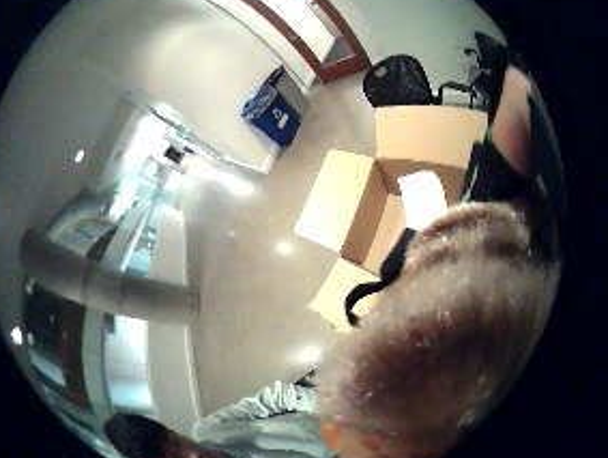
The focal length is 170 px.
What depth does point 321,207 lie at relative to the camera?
32.1 centimetres

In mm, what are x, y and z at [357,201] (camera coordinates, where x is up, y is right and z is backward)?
(50, 98, -297)

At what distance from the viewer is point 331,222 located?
307 millimetres

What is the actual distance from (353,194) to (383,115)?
0.170 meters

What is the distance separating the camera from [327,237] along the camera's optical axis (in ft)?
0.996

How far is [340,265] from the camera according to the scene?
0.917 ft

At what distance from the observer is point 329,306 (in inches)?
10.35

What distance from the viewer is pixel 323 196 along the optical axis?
0.323 metres

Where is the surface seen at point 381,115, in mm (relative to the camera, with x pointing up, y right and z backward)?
(215, 157, -266)

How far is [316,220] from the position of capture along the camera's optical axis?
318 millimetres

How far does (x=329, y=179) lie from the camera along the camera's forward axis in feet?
1.067

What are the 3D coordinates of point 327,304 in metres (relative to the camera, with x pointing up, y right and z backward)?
(-0.125, 0.041, -0.267)

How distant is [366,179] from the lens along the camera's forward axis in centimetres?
29.8
